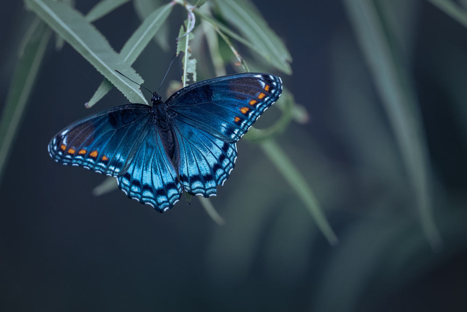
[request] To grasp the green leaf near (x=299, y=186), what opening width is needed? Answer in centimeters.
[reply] approximately 0.5 cm
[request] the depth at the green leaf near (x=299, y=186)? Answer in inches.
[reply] approximately 5.3 in
